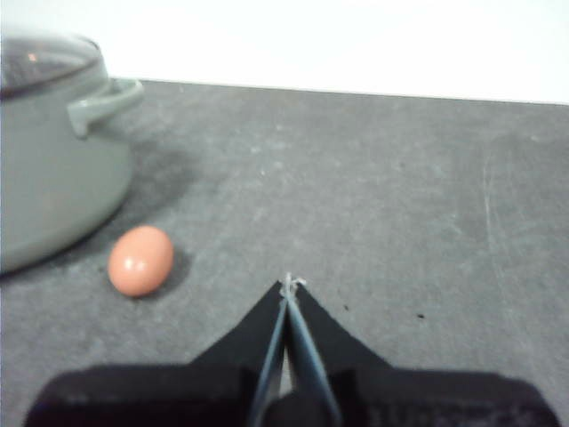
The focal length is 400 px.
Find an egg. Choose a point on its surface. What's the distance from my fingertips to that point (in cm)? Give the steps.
Where the fingertips would meet: pixel (291, 289), depth ≈ 13.4 cm
Egg: pixel (140, 260), depth ≈ 28.1 cm
Ahead = object depth - fingertip depth = 28.1 - 13.4 = 14.7 cm
Right of the fingertips ≈ -10.5 cm
Down from the fingertips ≈ 0.8 cm
Straight-line distance = √(ahead² + right² + down²) = √(14.7² + (-10.5)² + 0.8²) = 18.1 cm
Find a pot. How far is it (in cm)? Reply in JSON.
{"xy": [66, 175], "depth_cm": 29.7}
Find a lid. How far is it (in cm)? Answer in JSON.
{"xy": [28, 53], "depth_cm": 38.1}
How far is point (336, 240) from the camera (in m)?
0.35
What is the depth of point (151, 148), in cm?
50.9
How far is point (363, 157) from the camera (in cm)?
49.8
